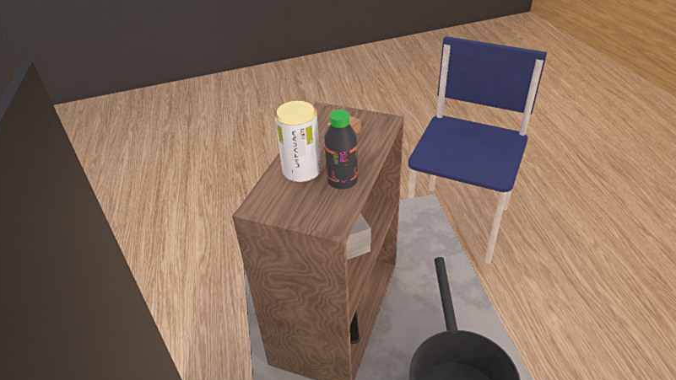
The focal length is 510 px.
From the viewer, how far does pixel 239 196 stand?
8.916 ft

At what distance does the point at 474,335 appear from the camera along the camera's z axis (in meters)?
0.999

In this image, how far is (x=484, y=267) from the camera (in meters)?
2.292

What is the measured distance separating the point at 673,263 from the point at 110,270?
229.3 cm

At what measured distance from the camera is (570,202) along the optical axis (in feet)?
8.482

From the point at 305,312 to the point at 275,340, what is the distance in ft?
0.491

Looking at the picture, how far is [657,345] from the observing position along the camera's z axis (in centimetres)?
197.0

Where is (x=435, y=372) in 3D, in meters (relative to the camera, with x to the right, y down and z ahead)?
(0.201, 0.379, 1.057)

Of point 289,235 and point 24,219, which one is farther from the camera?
point 24,219

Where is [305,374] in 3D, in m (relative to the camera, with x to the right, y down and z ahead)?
(-0.066, 0.381, 1.059)

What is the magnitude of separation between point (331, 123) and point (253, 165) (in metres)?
2.191

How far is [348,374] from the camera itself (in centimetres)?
99.7

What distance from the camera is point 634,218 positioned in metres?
2.483

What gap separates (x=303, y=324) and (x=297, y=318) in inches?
0.76

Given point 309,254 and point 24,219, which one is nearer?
point 309,254

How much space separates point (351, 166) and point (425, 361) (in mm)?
472

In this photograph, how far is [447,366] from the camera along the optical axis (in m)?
1.066

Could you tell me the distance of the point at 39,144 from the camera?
0.988 meters

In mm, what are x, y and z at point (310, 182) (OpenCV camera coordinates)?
(-46, -13, 854)

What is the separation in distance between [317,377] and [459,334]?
30.0cm
